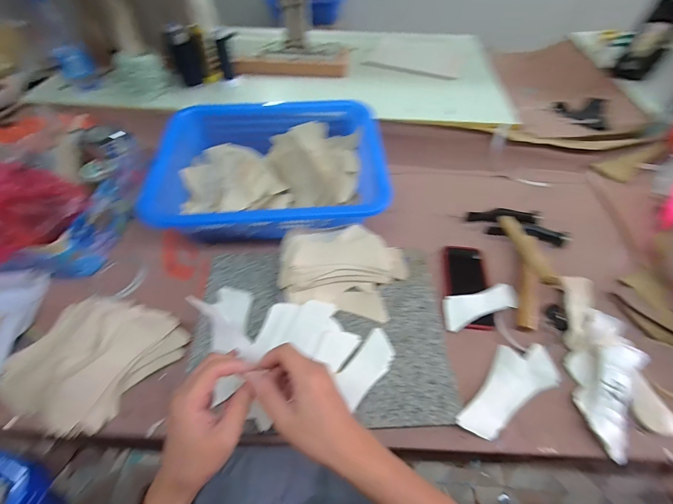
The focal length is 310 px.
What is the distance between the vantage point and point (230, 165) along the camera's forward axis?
61.7 centimetres

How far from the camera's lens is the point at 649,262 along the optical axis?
0.582 metres

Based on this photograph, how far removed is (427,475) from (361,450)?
0.905 metres

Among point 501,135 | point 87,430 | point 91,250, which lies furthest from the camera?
point 501,135

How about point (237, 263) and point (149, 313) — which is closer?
point (149, 313)

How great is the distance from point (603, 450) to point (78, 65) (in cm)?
123.8

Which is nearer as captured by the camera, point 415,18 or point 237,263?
point 237,263

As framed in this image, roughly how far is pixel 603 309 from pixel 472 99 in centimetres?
54.3

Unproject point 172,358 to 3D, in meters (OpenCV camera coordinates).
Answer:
(-0.262, 0.169, 0.493)

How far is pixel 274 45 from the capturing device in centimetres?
88.9

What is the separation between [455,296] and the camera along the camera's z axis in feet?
1.771

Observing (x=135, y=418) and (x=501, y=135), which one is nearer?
(x=135, y=418)

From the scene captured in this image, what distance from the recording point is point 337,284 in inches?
20.49

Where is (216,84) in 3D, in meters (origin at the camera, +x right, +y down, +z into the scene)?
(-0.307, -0.430, 0.792)

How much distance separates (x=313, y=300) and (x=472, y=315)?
0.876 feet

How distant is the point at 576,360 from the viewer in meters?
0.479

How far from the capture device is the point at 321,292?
524mm

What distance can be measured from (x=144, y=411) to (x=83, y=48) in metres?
0.837

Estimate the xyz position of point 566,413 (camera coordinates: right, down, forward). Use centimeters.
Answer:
(32.9, 23.1, 44.2)

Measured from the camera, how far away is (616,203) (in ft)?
2.234

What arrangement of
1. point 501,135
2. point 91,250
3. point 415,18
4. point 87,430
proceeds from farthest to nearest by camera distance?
point 415,18, point 501,135, point 91,250, point 87,430

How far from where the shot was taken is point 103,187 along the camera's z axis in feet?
1.953
